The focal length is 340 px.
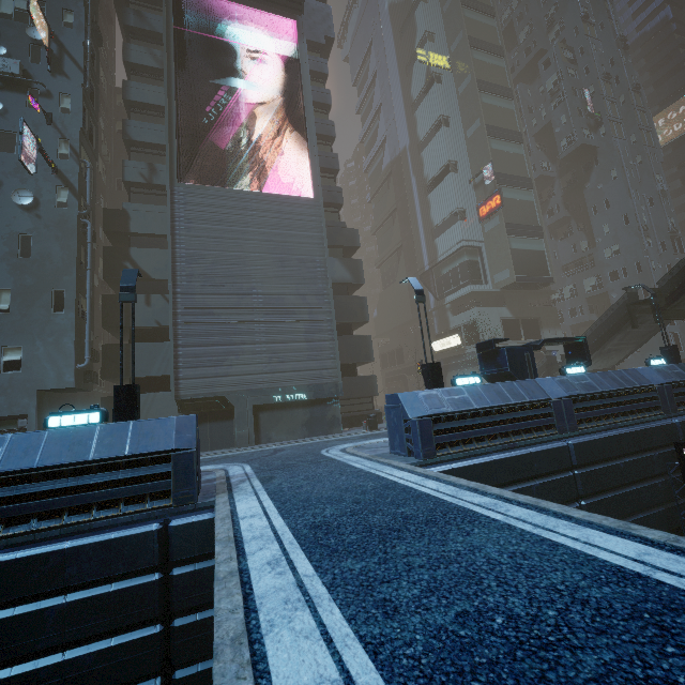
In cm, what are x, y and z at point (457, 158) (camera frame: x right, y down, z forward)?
(1343, -2142, 3997)

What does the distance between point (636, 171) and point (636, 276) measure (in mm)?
15858

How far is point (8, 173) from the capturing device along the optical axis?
60.2 ft

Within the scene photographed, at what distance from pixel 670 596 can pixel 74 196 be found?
2630 centimetres

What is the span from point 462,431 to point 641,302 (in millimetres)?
19181

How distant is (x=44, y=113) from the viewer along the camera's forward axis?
756 inches

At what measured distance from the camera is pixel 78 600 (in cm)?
647

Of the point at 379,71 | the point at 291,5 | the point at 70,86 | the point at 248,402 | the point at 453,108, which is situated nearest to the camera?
the point at 248,402

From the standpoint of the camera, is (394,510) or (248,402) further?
(248,402)

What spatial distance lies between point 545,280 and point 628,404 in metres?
27.0

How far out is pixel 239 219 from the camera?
813 inches

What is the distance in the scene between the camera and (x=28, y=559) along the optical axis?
6.34 m

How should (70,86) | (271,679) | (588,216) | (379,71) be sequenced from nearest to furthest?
(271,679) → (70,86) → (588,216) → (379,71)

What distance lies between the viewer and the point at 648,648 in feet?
7.95

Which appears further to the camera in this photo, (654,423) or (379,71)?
(379,71)

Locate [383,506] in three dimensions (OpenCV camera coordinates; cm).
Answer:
(74, 295, 614)

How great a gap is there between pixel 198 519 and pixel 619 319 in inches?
1076

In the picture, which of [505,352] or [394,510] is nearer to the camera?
[394,510]

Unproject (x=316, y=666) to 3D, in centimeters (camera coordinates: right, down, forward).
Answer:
(-20, 244, 258)

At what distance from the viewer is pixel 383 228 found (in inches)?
2202

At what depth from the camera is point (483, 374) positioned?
16094mm

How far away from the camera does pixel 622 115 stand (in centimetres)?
4597

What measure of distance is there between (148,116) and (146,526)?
2703cm
